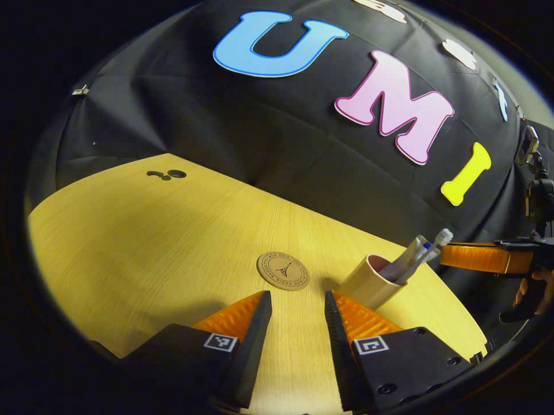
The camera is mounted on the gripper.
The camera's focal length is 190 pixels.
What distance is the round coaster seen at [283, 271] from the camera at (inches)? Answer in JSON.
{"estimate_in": 10.7}
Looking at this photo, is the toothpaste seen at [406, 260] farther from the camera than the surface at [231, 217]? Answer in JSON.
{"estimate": false}
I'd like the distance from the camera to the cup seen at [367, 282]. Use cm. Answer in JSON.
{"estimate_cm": 20.8}
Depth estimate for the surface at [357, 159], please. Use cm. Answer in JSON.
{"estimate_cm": 46.4}
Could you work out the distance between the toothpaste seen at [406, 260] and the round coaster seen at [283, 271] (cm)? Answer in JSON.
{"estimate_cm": 18.4}
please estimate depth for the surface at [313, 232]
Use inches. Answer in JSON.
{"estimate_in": 17.5}
